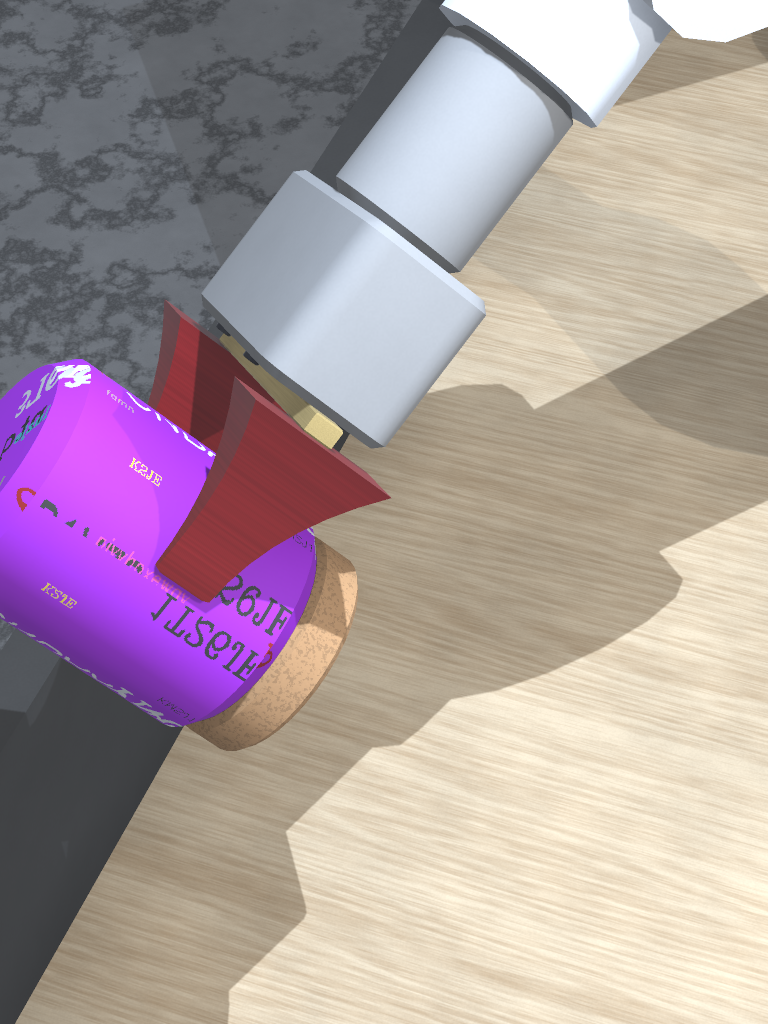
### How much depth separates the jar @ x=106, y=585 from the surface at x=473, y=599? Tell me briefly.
Subtracting the depth of the jar @ x=106, y=585 from that of the surface at x=473, y=599 gives 353 millimetres.

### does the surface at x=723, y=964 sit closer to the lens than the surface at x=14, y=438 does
No.

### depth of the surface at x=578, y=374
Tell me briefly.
Looking through the camera, the surface at x=578, y=374 is about 1090 millimetres away.

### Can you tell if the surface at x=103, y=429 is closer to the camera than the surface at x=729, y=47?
Yes.

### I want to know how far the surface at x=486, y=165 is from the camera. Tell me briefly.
The distance between the lens and the surface at x=486, y=165 is 658 millimetres.

